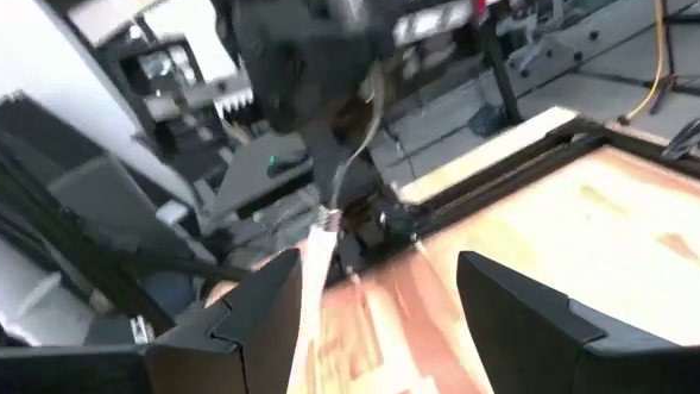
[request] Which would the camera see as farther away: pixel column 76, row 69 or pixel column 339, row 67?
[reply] pixel column 76, row 69
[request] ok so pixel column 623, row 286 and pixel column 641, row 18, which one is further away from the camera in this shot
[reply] pixel column 641, row 18
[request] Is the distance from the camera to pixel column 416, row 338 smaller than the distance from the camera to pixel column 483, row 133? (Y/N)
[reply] Y
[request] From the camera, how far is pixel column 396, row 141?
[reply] 11.0 feet
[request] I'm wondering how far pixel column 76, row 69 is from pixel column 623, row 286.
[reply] 11.8 feet
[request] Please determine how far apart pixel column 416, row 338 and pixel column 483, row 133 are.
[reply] 8.1 feet
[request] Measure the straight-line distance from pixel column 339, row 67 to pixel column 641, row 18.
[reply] 12.9 feet
